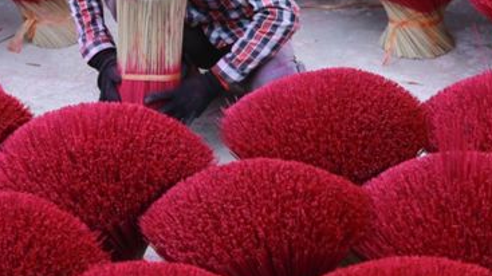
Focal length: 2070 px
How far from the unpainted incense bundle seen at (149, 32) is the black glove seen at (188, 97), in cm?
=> roughly 20.2 centimeters
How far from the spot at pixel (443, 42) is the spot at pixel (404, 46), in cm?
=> roughly 10.2 centimeters
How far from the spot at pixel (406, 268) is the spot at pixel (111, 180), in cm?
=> roughly 68.9 centimeters
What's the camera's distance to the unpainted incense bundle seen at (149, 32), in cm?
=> roughly 462.0 centimeters
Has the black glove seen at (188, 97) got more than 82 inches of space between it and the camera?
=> yes
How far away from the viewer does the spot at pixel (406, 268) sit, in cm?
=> roughly 360.6 centimeters
